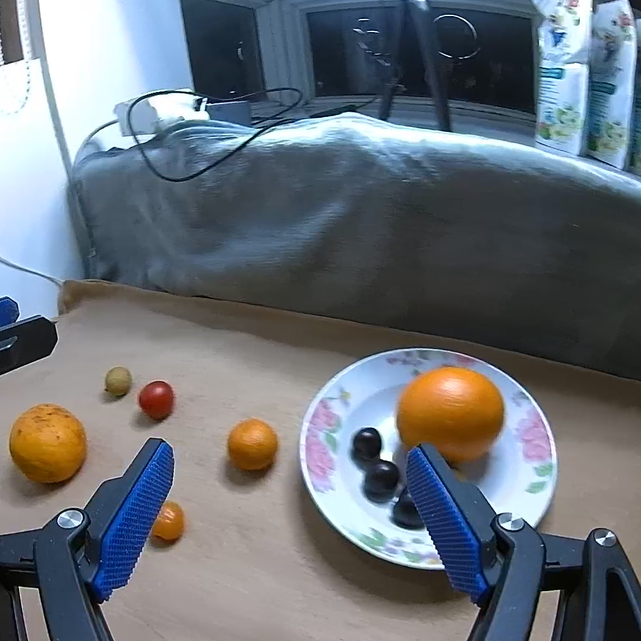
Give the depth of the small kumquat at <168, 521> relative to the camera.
8 in.

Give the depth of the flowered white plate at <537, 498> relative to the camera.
7 in.

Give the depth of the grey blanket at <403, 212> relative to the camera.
10 in.

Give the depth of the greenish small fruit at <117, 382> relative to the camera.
13 in.

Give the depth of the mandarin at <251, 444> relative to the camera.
9 in.

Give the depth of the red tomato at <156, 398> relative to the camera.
12 in.

